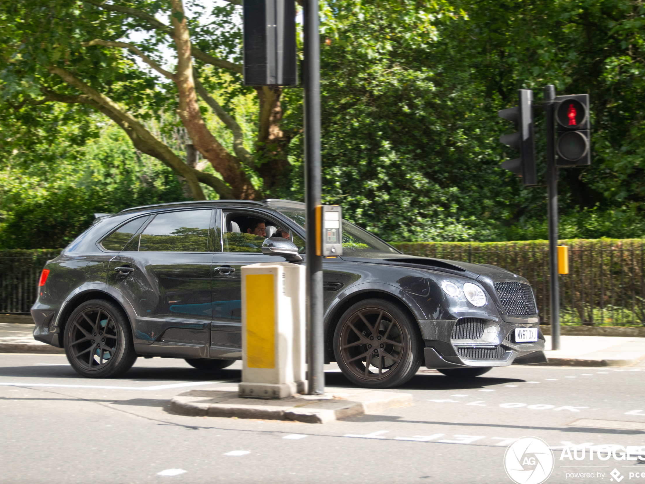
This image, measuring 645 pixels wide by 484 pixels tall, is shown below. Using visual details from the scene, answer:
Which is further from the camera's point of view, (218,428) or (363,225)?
(363,225)

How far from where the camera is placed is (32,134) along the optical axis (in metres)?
20.7

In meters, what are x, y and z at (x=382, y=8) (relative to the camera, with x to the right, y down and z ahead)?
(1.20, -4.64, 15.75)

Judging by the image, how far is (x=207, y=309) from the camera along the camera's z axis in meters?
7.77

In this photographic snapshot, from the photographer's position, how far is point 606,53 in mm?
17267

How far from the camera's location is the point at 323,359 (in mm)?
6632

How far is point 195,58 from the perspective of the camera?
19.0m

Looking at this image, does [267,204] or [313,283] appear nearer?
[313,283]

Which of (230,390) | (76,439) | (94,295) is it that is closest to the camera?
(76,439)

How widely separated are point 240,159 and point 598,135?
24.9 feet

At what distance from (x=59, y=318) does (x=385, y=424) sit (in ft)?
14.2

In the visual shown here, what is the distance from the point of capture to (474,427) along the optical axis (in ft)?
18.7

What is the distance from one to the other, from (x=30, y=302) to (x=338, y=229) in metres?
11.9

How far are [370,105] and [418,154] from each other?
1.39 metres

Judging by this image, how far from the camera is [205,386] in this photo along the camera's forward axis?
7.75 m

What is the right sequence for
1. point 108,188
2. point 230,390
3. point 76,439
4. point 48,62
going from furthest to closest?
point 108,188
point 48,62
point 230,390
point 76,439

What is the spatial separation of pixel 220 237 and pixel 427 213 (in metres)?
8.27

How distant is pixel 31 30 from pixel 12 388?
10.1 metres

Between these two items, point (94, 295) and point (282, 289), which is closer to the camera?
point (282, 289)

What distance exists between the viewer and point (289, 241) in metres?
6.94

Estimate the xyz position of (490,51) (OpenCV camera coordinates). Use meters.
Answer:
(3.99, -4.53, 18.76)

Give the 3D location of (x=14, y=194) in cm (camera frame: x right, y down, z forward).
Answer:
(-1038, -161, 2662)

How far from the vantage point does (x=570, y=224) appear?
15.4 metres
